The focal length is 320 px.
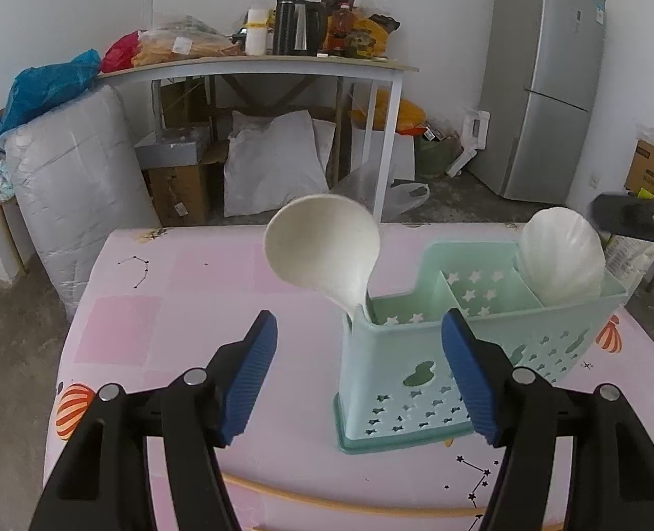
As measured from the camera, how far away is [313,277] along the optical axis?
160 mm

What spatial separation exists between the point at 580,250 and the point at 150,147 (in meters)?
1.28

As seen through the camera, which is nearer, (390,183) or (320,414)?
(320,414)

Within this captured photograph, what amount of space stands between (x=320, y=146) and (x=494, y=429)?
1.49 metres

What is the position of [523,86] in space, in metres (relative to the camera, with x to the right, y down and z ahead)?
(1.107, -1.010, 1.327)

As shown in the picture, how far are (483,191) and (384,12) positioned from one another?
1347 millimetres

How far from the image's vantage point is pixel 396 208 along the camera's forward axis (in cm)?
112.8

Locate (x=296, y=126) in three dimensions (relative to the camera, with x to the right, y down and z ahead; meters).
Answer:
(-0.149, -0.623, 1.330)

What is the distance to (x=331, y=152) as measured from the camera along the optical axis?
149.9 cm

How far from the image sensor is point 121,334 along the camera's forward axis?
255 mm

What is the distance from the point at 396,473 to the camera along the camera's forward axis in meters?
0.18

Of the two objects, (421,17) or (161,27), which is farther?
(421,17)

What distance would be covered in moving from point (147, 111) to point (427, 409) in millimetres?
1879

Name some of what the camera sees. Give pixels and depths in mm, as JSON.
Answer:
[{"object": "mint-green plastic slotted caddy", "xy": [400, 351], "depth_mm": 124}]

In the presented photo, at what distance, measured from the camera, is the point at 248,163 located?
126.3cm

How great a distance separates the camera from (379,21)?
1.39 m

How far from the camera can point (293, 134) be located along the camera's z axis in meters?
1.33

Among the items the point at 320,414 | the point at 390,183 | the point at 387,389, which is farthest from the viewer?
the point at 390,183
